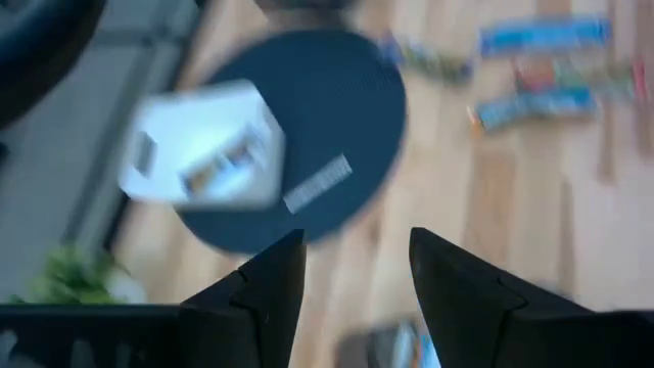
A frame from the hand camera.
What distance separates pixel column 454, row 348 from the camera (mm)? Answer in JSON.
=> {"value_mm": 77}
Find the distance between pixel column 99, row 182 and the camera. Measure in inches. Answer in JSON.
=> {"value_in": 69.8}
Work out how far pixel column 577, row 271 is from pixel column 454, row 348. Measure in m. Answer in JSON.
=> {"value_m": 0.324}
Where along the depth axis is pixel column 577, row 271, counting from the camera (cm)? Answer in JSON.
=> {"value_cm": 31.8}
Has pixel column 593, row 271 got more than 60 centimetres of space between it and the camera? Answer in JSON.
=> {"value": false}
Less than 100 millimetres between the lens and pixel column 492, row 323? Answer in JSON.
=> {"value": true}
